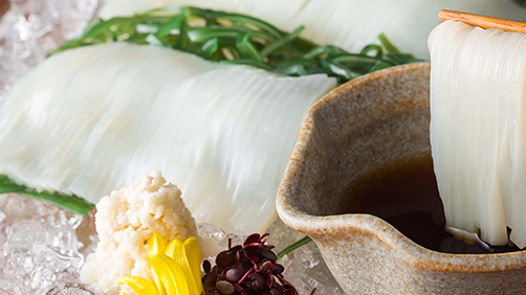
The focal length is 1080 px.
The range from the camera to the grated ginger is 0.27 metres.
The estimated depth of the yellow petal at (191, 278) from the camera is 0.26 metres.
From the lens, the yellow chrysanthemum flower is about 0.26 metres away.
The camera sees the green sprout garnish at (242, 44) at a depth of 0.34 metres.
